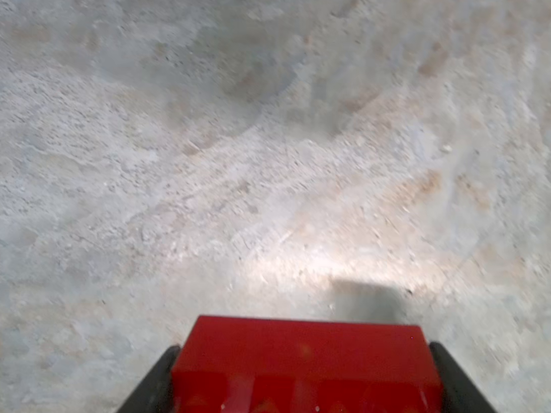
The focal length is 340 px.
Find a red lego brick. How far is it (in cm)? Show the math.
Location: (285, 390)
Endpoints: (174, 388), (441, 388)
Size in pixels = 441 − 174 = 267 px
Physical size ≈ 6.1 cm
Depth = focal length × physical size / size in pixels = 340 × 6.1 / 267 = 7.8 cm
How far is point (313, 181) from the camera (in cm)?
18.9
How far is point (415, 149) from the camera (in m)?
0.187
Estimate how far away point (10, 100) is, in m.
0.176
